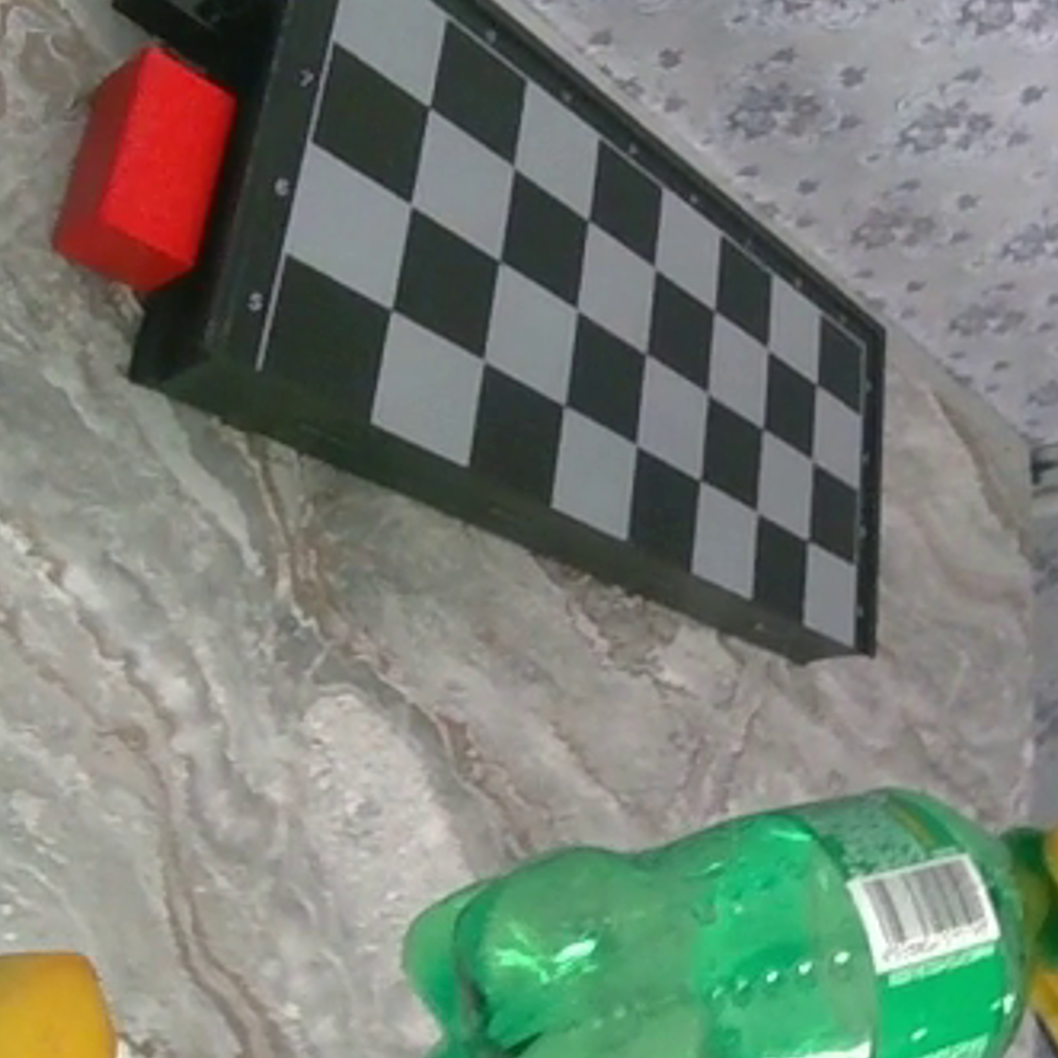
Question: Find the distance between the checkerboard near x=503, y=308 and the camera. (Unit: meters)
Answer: 0.441 m.

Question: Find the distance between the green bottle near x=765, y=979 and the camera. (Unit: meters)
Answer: 0.212 m.

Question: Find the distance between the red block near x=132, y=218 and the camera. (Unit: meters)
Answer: 0.346 m.

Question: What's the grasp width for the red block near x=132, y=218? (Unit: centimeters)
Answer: 4.0 cm.

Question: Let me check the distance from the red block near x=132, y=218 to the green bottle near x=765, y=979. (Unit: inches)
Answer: 10.7 in.

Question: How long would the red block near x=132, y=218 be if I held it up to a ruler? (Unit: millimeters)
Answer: 67 mm.

